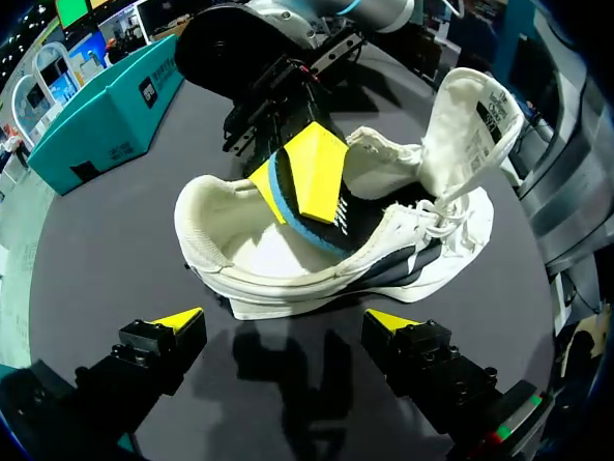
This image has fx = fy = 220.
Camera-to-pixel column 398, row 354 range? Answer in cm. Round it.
7
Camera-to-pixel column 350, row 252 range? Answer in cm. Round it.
10
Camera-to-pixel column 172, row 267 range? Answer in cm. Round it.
19
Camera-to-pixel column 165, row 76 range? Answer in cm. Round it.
31
